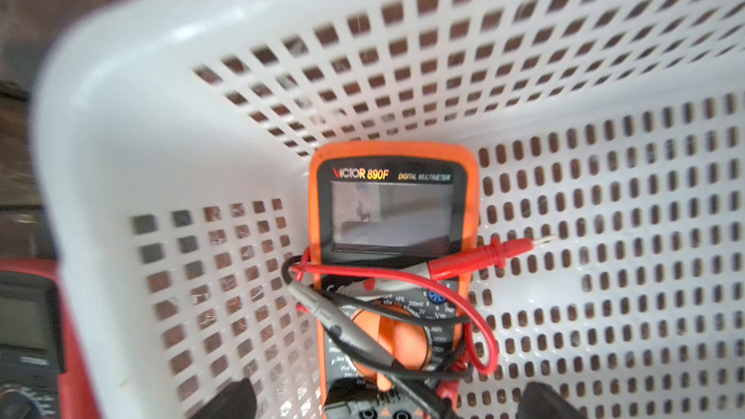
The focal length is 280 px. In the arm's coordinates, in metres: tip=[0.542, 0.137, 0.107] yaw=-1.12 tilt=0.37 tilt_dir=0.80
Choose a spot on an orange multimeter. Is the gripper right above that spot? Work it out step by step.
Orange multimeter: at (393, 302)
Spot straight below the gripper: (397, 340)
Gap right in the image ~ -0.002 m
Gap up in the image ~ 0.014 m
Image right, in the arm's axes = (cos(yaw), sin(yaw)) = (cos(-1.12), sin(-1.12)) = (0.436, -0.900)
Image up, in the arm's axes = (-sin(yaw), cos(yaw)) = (0.900, 0.436)
Move = gap right * image right + gap up * image up = -0.002 * (0.436, -0.900) + 0.014 * (0.900, 0.436) = (0.012, 0.008) m
New position = tip + move = (0.542, 0.137) + (0.012, 0.008) = (0.554, 0.145) m
Length of the move = sqrt(0.012**2 + 0.008**2) = 0.014 m
Lined up (within 0.02 m)? 0.014 < 0.02, so yes
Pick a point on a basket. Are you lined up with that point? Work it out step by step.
Basket: at (99, 197)
Spot straight below the gripper: (397, 340)
Gap right in the image ~ -0.090 m
Gap up in the image ~ 0.060 m
Image right, in the arm's axes = (cos(yaw), sin(yaw)) = (cos(-1.12), sin(-1.12)) = (0.436, -0.900)
Image up, in the arm's axes = (-sin(yaw), cos(yaw)) = (0.900, 0.436)
Move = gap right * image right + gap up * image up = -0.090 * (0.436, -0.900) + 0.060 * (0.900, 0.436) = (0.015, 0.107) m
New position = tip + move = (0.542, 0.137) + (0.015, 0.107) = (0.557, 0.244) m
Length of the move = sqrt(0.015**2 + 0.107**2) = 0.108 m
Lined up (within 0.02 m)? 0.108 >= 0.02, so no
